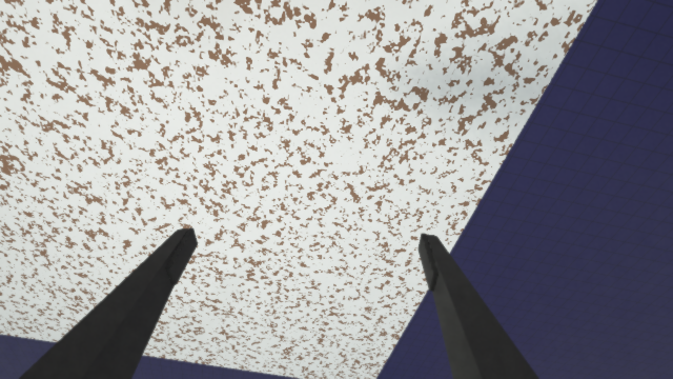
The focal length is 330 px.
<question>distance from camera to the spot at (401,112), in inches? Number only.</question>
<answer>12.4</answer>
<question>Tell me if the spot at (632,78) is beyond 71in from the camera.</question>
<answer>No</answer>
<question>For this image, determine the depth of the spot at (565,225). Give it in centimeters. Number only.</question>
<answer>124.4</answer>
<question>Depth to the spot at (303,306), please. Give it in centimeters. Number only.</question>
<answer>48.8</answer>
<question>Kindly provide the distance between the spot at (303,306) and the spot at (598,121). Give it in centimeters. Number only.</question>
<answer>106.2</answer>
